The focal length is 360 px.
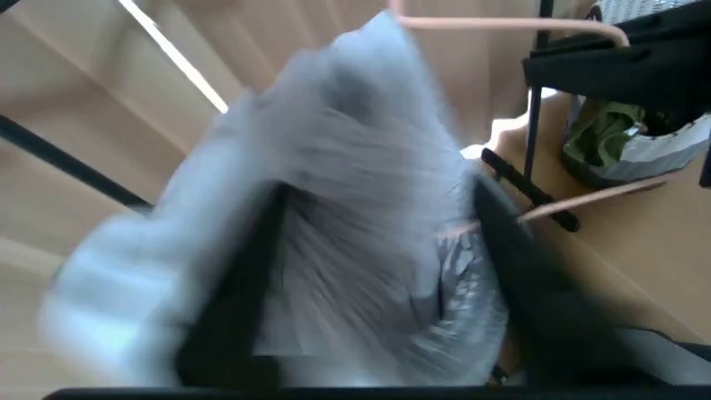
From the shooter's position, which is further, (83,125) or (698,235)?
(698,235)

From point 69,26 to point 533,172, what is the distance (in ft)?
4.140

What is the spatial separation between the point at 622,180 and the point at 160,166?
3.875ft

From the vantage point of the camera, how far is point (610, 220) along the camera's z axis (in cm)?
110.2

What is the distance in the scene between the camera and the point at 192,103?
24.50 inches

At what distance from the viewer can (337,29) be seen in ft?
2.225

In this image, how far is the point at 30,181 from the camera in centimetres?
57.5

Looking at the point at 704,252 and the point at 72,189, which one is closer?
the point at 72,189

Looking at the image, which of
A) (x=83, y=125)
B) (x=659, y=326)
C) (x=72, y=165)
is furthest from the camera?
(x=659, y=326)

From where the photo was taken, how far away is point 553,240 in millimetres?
1127

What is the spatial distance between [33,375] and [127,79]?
0.751 m

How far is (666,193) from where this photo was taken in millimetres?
1086

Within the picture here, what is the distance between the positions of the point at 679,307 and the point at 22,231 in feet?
4.911

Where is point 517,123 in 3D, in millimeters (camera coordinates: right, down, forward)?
(570, -255, 1244)

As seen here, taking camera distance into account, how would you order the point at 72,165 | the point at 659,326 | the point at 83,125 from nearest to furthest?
the point at 72,165 < the point at 83,125 < the point at 659,326

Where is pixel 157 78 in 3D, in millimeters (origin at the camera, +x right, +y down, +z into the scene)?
(-307, -188, 568)

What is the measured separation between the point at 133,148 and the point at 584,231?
1222mm

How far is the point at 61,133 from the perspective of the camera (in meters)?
0.548

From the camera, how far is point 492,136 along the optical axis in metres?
1.235

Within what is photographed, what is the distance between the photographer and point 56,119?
0.535 metres

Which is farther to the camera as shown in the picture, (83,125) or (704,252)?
(704,252)

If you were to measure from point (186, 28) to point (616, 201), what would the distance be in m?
1.252

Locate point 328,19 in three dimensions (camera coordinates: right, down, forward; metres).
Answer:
(-0.043, -0.326, 0.660)
